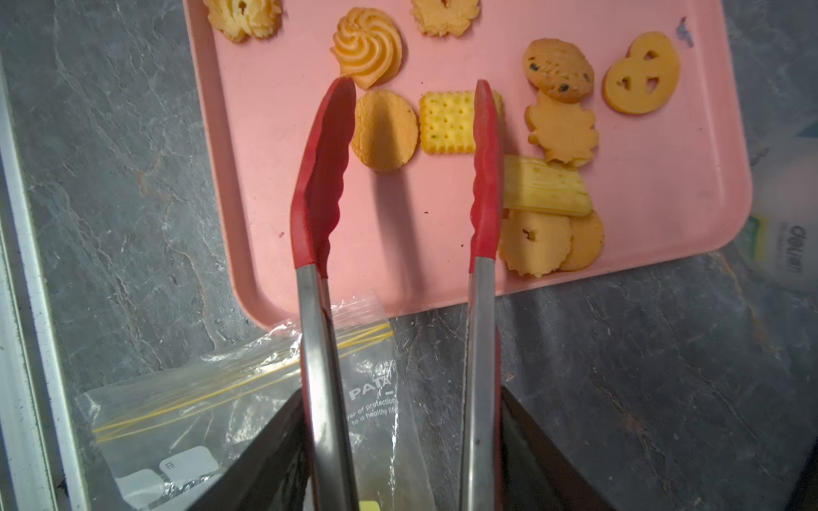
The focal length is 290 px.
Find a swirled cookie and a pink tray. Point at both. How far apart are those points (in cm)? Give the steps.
Swirled cookie: pixel (367, 50), depth ≈ 16.0 cm
Pink tray: pixel (666, 176), depth ≈ 17.8 cm
Difference in the image plane ≈ 19.4 cm
Depth difference = 17.8 - 16.0 = 1.8 cm
Distance = √(difference in the image plane² + depth difference²) = √(19.4² + 1.8²) = 19.5 cm
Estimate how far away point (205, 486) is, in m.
0.162
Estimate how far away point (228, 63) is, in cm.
17.0
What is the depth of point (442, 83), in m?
0.175
